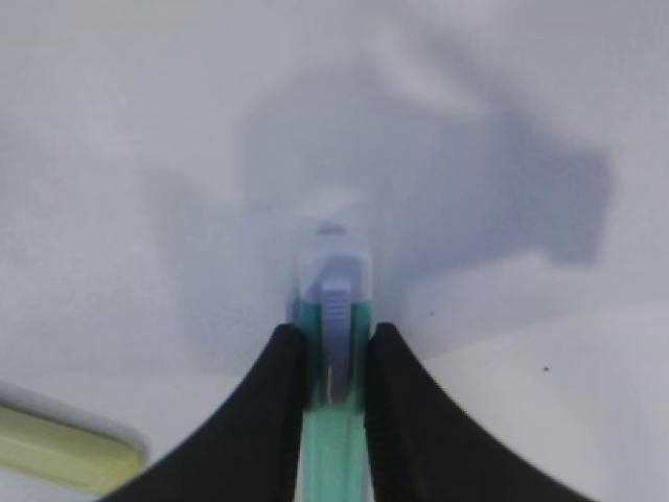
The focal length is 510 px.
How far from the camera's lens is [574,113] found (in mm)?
100

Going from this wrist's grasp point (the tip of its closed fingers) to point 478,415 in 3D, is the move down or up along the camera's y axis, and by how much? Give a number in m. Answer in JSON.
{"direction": "down", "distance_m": 0.022}

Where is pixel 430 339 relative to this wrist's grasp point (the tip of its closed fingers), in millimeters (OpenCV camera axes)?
(23, 0, 1)

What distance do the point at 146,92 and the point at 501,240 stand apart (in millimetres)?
78

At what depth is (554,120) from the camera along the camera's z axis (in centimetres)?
10.1

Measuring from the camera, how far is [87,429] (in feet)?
0.436

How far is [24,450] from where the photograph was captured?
4.96 inches

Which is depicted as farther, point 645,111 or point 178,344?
point 178,344

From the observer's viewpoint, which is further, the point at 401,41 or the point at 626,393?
the point at 626,393

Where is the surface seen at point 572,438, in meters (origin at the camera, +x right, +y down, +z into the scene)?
(0.062, 0.054, 0.135)

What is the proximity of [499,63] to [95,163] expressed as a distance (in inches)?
3.20

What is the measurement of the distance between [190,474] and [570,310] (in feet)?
0.298

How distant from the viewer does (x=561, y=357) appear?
124 millimetres

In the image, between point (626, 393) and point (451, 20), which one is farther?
point (626, 393)

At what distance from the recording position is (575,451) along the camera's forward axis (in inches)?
5.40

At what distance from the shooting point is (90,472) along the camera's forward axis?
0.425 ft

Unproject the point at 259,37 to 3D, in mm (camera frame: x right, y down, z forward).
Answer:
(-14, -36, 94)

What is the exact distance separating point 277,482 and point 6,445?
0.311ft

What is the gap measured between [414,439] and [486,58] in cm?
6.8

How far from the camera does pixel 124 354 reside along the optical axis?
0.408 feet

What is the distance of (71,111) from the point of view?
10.0 cm

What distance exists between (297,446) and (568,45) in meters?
0.090

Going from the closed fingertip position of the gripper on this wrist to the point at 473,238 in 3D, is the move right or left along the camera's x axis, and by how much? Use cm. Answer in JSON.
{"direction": "right", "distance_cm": 3.1}

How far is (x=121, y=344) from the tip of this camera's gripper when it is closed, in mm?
50

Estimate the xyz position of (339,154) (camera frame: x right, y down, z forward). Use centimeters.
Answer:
(0.1, -1.6, 10.3)
